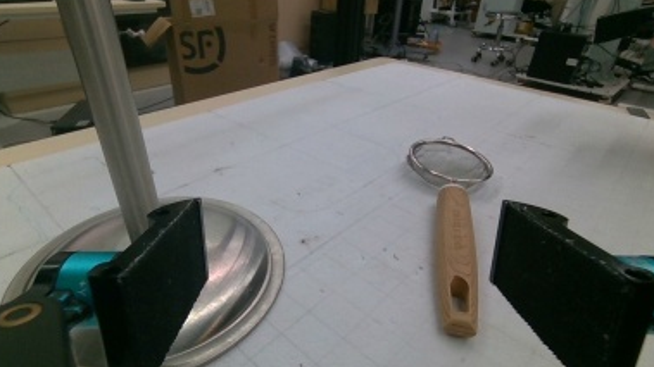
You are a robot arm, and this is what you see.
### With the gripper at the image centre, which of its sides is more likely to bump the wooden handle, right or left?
right

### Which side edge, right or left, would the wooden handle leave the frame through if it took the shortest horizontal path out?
right

